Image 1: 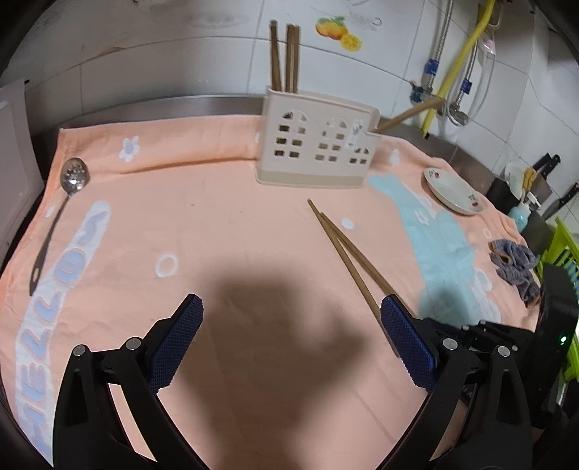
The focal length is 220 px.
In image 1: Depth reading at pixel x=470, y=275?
273 millimetres
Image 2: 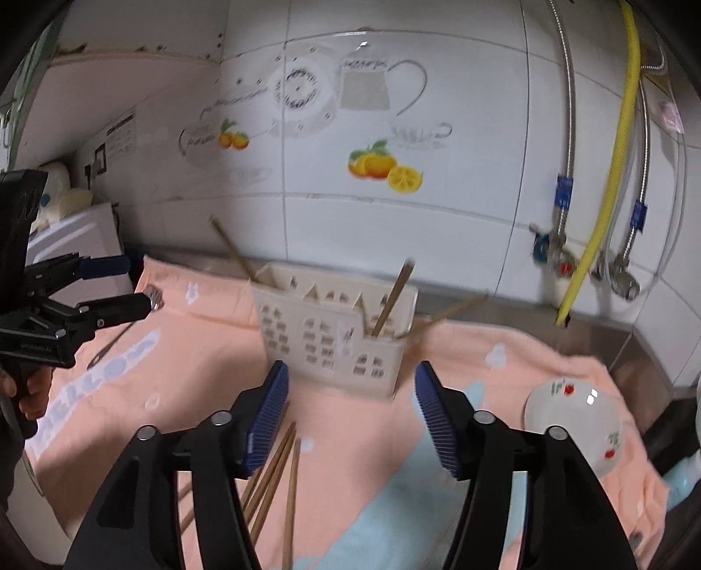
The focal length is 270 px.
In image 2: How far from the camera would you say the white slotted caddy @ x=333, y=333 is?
294 millimetres
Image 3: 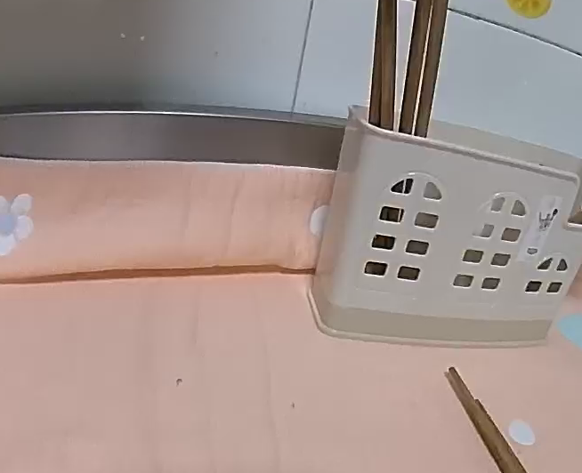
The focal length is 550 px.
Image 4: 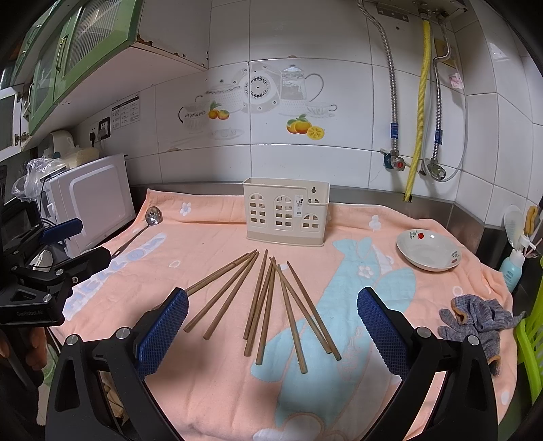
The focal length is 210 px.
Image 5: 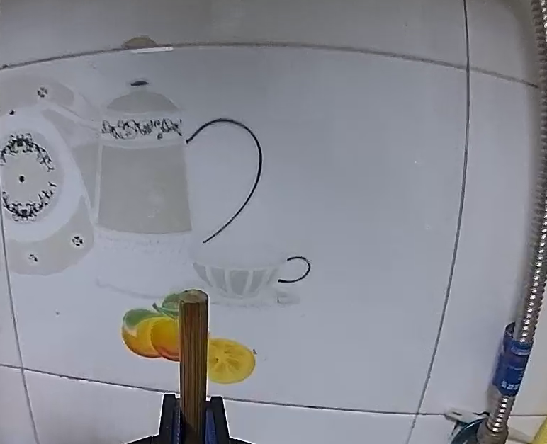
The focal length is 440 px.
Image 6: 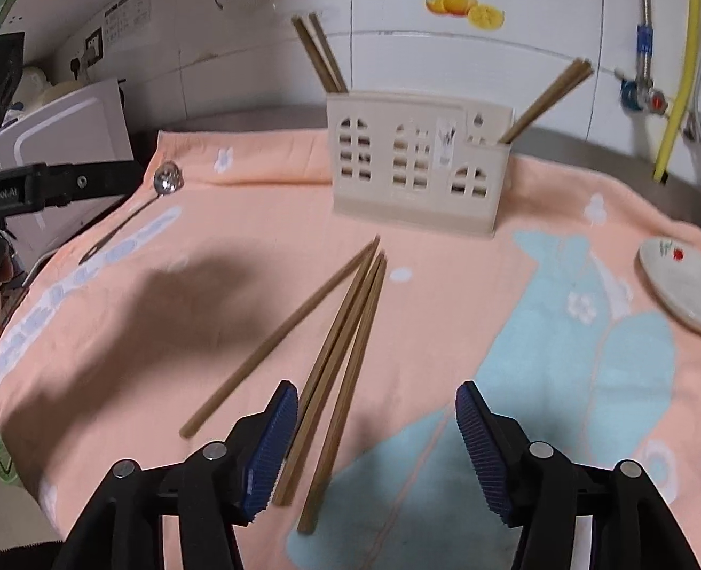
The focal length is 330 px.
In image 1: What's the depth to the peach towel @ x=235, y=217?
268 millimetres
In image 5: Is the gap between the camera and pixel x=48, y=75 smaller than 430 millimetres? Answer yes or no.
Yes
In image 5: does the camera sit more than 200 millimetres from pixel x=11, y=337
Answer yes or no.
Yes
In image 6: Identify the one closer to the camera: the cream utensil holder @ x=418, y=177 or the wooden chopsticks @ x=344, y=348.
The wooden chopsticks
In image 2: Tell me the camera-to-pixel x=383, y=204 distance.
345 millimetres
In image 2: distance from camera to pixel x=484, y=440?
66 millimetres
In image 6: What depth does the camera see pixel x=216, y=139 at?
481 millimetres
